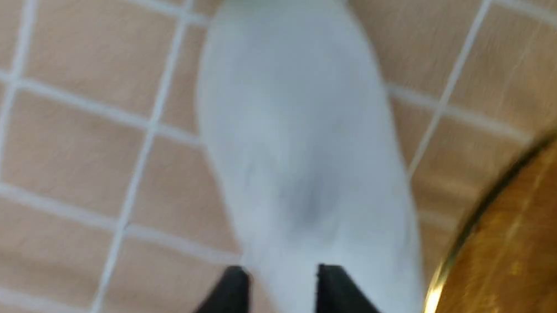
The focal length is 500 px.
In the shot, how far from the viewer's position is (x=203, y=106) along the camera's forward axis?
0.583ft

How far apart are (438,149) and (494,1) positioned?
0.179ft

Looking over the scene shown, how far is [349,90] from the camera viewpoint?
0.171m

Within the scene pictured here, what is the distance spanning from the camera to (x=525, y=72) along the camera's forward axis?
7.32 inches

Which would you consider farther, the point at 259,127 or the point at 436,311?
the point at 436,311

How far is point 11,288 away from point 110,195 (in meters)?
0.054

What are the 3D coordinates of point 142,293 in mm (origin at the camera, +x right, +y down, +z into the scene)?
(-54, 54, 194)

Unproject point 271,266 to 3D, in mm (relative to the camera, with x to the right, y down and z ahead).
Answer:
(-3, 41, 186)

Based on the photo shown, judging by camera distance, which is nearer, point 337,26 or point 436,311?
point 337,26

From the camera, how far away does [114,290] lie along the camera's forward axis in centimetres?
19.3

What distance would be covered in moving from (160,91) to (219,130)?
25mm

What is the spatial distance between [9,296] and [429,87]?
0.580 ft

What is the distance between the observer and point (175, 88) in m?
0.178

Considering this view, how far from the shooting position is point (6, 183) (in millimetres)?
182

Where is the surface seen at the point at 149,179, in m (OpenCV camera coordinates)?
(-0.048, 0.008, 0.185)

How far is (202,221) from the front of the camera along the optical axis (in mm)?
190

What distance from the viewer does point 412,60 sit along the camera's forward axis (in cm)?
18.2

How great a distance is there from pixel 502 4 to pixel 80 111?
0.153 metres

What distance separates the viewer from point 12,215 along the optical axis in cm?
18.4
